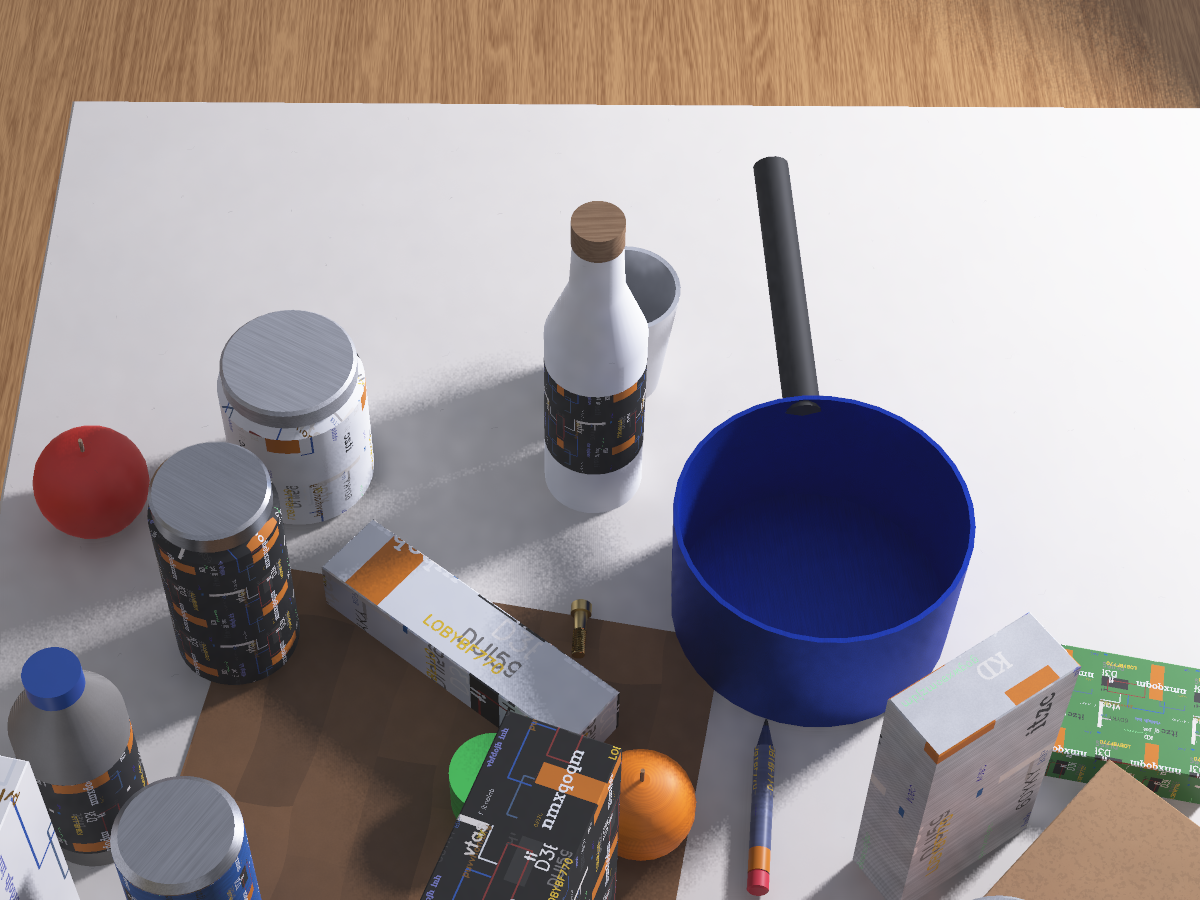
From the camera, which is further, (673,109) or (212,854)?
(673,109)

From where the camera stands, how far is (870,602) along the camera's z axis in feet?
4.548

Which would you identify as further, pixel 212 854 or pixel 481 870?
pixel 212 854

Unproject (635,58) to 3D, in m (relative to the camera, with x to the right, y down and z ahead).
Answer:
(0.042, -0.458, 2.735)

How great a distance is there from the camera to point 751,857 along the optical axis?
1280mm

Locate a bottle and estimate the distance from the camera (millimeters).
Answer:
(595, 371), 1318 millimeters

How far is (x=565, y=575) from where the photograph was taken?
1.401m

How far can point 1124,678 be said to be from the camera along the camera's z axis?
1330mm

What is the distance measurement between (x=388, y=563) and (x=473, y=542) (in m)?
0.076

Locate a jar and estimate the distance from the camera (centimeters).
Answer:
(224, 562), 124.5 centimeters

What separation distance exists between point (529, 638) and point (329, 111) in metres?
0.482

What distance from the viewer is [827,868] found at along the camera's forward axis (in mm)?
1288

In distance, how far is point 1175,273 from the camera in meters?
1.552

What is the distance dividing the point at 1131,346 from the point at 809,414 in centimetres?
26.7

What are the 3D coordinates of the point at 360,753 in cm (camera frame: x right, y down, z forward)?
(-13.6, 17.2, 132.5)

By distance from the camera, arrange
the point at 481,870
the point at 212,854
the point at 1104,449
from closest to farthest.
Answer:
1. the point at 481,870
2. the point at 212,854
3. the point at 1104,449

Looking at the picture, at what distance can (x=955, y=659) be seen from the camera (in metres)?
1.166

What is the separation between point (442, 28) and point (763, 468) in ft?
4.840

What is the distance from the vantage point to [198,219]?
1568 millimetres
